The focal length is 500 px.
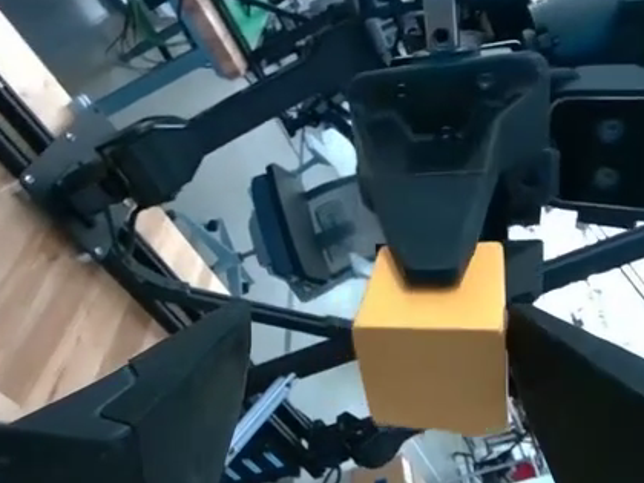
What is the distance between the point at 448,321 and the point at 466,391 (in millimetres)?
20

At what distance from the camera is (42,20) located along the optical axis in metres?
1.887

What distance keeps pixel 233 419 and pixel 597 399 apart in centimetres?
6.3

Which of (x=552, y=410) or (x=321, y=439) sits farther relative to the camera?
(x=321, y=439)

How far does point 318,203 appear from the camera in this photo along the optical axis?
264.1 centimetres

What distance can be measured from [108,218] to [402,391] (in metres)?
0.554

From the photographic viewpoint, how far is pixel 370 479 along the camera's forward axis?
2.992m

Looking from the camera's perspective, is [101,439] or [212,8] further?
[212,8]

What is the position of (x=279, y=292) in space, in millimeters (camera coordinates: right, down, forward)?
(-207, 251, 2482)

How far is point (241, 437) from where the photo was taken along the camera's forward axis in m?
0.710

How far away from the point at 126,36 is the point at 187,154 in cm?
223.5

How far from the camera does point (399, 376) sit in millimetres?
119

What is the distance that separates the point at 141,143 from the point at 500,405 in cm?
50.0

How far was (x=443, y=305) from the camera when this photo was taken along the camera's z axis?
0.368 feet

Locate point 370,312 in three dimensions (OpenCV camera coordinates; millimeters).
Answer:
(11, 17, 117)

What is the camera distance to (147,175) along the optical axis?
1.781 ft

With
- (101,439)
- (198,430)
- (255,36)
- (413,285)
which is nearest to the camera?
(101,439)

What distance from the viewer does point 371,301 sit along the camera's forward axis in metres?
0.120

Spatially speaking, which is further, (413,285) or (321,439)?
(321,439)

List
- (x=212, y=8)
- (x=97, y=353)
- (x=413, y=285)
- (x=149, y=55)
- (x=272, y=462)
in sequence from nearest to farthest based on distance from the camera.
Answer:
1. (x=413, y=285)
2. (x=97, y=353)
3. (x=272, y=462)
4. (x=212, y=8)
5. (x=149, y=55)

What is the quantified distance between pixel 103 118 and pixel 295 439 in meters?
0.594

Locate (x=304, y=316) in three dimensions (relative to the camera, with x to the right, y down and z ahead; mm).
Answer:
(-24, 103, 682)

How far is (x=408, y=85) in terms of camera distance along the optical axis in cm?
18.4
